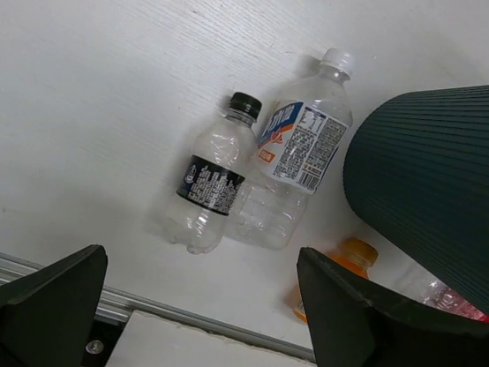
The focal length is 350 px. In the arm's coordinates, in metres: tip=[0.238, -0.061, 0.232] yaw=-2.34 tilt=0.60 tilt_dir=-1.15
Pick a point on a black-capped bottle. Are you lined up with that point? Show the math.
Black-capped bottle: at (211, 186)
Where the gripper would land if lowered vertically: (156, 162)
Gap right in the image ≈ 0.043 m
Gap up in the image ≈ -0.013 m
Image right, in the arm's axes = (cos(yaw), sin(yaw)) = (cos(-2.34), sin(-2.34)) = (-0.696, -0.718)
Image up, in the arm's axes = (-sin(yaw), cos(yaw)) = (0.718, -0.696)
Move = gap right × image right + gap up × image up = 0.043 × (-0.696, -0.718) + (-0.013) × (0.718, -0.696) = (-0.039, -0.022) m
Goal = tip + move = (0.238, -0.061) + (-0.039, -0.022) = (0.199, -0.083) m
Distance to move = √((-0.039)² + (-0.022)²) = 0.045 m
Lined up (within 0.02 m)? 0.045 ≥ 0.02, so no
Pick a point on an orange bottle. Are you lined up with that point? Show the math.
Orange bottle: at (358, 253)
Where the gripper would land if lowered vertically: (156, 162)
Gap right in the image ≈ 0.228 m
Gap up in the image ≈ -0.113 m
Image right, in the arm's axes = (cos(yaw), sin(yaw)) = (cos(-2.34), sin(-2.34)) = (-0.696, -0.718)
Image up, in the arm's axes = (-sin(yaw), cos(yaw)) = (0.718, -0.696)
Move = gap right × image right + gap up × image up = 0.228 × (-0.696, -0.718) + (-0.113) × (0.718, -0.696) = (-0.240, -0.085) m
Goal = tip + move = (0.238, -0.061) + (-0.240, -0.085) = (-0.002, -0.146) m
Distance to move = √((-0.240)² + (-0.085)²) = 0.255 m
Lined up (within 0.02 m)? 0.255 ≥ 0.02, so no
